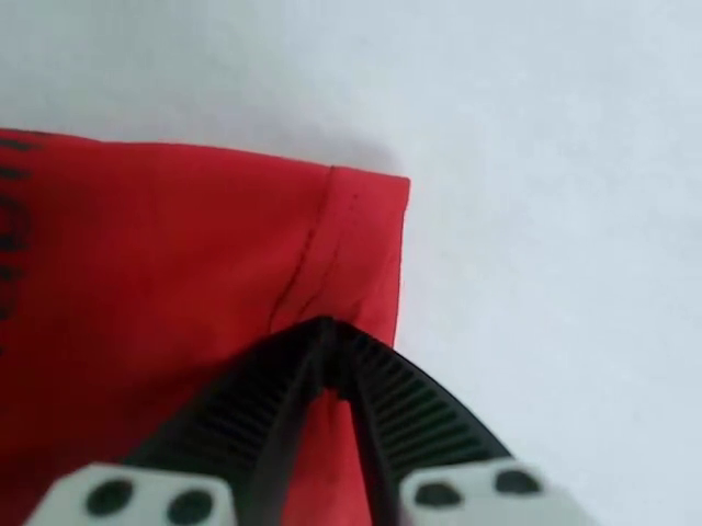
How far is the surface at (350,109) from me, looking through this camera in cm? Just the number.
=> 11.9
Could you estimate how far the surface at (340,274) is from the camera in cm? Just the number.
=> 12.2
Tell me the distance from the camera to the surface at (282,68). Use cm. Just the number.
=> 11.7
Estimate depth: the surface at (678,408). Use cm. Just the number.
=> 13.8
depth of the surface at (340,112)
Use cm. Just the number.
=> 12.0
